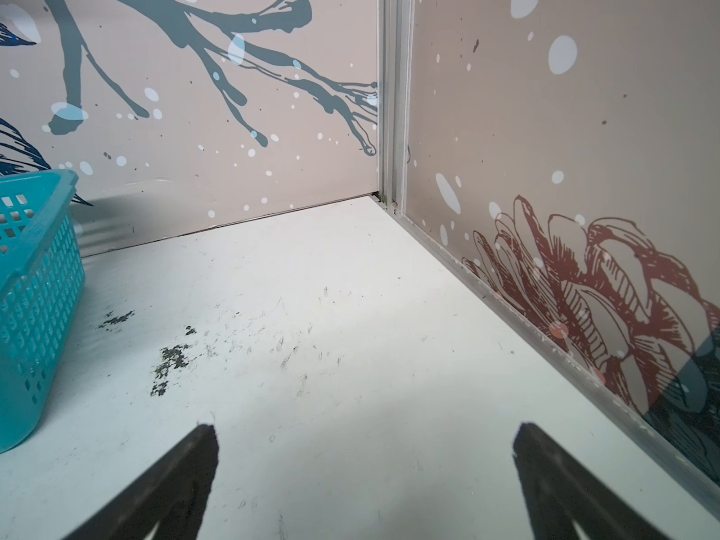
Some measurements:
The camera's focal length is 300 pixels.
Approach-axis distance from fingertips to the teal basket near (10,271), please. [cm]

9.2 cm

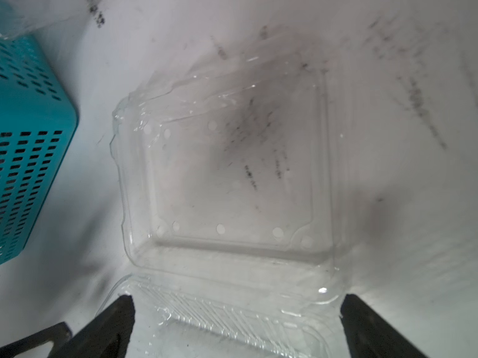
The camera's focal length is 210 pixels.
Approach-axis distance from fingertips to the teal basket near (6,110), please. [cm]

11.6 cm

